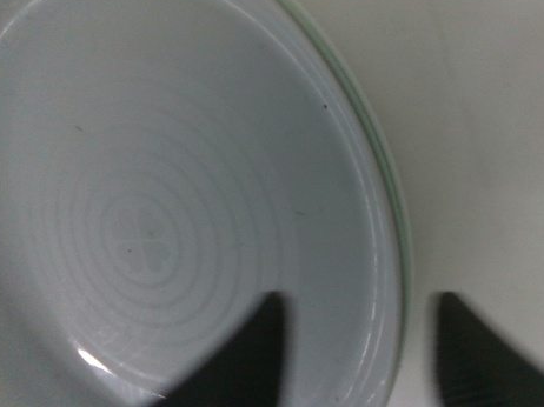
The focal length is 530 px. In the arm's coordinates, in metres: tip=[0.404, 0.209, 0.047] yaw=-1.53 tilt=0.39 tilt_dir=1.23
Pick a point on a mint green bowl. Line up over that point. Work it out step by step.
Mint green bowl: pixel (391, 207)
Going straight down, the gripper lands at: (397, 283)
Error right in the picture ~ -0.002 m
Error up in the picture ~ 0.022 m
Picture right, in the arm's axes = (cos(yaw), sin(yaw)) = (cos(-1.53), sin(-1.53)) = (0.041, -0.999)
Picture up, in the arm's axes = (-sin(yaw), cos(yaw)) = (0.999, 0.041)
Move = error right * picture right + error up * picture up = -0.002 * (0.041, -0.999) + 0.022 * (0.999, 0.041) = (0.022, 0.003) m
New position = tip + move = (0.404, 0.209) + (0.022, 0.003) = (0.426, 0.212) m
Distance to move = sqrt(0.022**2 + 0.003**2) = 0.022 m
Lined up already (within 0.02 m)? 0.022 >= 0.02, so no
